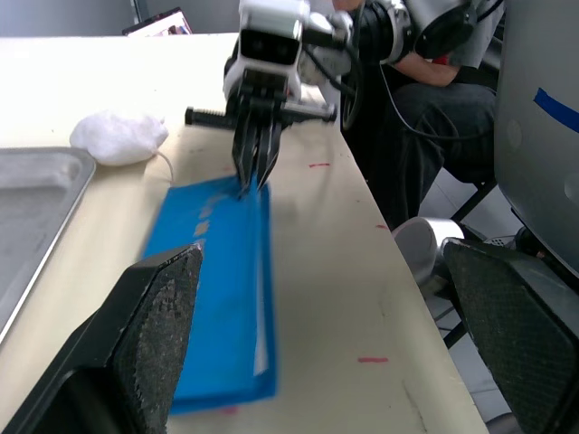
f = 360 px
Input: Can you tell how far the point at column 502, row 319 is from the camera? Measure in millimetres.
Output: approx. 75 millimeters
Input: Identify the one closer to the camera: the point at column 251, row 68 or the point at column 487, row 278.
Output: the point at column 487, row 278
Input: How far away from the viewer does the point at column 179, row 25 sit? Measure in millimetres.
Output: approx. 986 millimeters
